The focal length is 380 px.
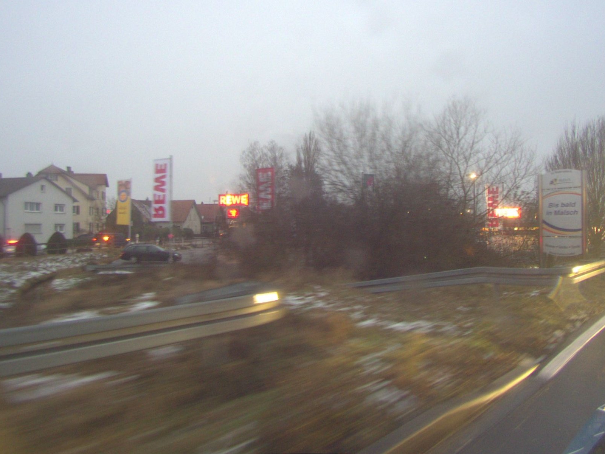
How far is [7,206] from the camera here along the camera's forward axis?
4819cm

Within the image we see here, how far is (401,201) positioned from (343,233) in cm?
201

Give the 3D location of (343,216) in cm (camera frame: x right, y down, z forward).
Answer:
(132, -33, 1213)

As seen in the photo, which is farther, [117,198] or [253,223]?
[117,198]

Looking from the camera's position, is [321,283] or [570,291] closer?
[570,291]

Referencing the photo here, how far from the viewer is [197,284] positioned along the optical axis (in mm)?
10700

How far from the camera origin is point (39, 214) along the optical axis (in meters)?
52.4

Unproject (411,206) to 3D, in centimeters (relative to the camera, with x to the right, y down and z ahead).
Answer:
(338, -61, 1151)

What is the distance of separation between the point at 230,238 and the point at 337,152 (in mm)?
6218

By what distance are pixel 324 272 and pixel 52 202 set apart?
5530 cm

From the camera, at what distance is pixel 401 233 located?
44.2 ft

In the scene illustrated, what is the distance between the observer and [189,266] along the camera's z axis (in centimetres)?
1083

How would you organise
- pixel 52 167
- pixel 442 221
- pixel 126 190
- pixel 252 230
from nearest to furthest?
pixel 442 221 < pixel 252 230 < pixel 126 190 < pixel 52 167

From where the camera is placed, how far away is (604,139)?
19390 millimetres

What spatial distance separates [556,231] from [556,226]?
137 mm

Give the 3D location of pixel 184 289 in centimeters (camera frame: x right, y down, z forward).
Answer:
(-298, 153, 955)

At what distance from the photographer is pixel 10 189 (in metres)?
49.6

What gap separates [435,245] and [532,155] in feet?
29.0

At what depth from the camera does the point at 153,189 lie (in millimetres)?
25074

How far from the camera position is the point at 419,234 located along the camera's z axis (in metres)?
10.9

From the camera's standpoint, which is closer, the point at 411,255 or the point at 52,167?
the point at 411,255

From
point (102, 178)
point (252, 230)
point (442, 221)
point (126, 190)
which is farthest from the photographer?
point (102, 178)

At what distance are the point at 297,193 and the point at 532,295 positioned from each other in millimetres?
8536
